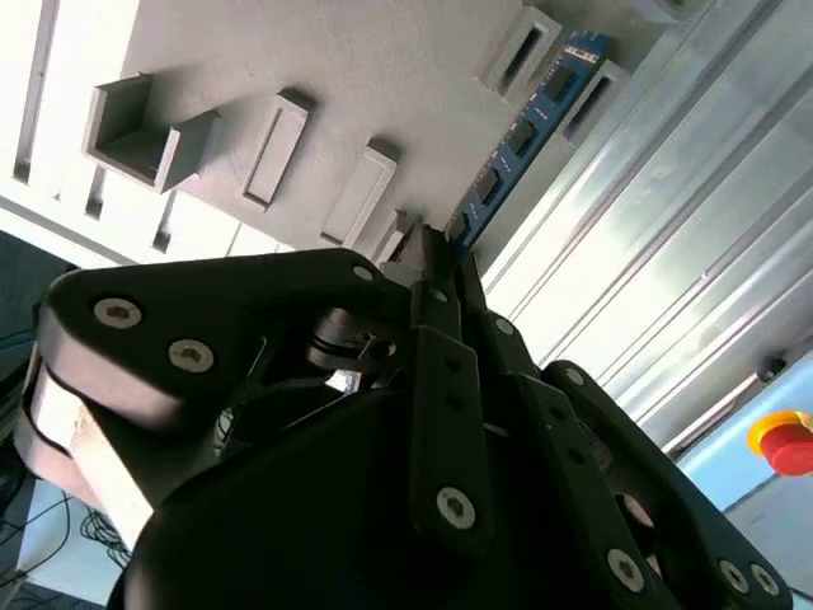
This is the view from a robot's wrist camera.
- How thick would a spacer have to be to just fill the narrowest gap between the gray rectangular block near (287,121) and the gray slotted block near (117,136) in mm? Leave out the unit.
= 22
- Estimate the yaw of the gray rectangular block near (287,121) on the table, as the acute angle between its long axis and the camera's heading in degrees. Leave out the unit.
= 25
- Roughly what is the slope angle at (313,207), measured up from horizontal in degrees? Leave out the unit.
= 0
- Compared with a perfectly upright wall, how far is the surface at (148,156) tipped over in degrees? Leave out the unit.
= 4
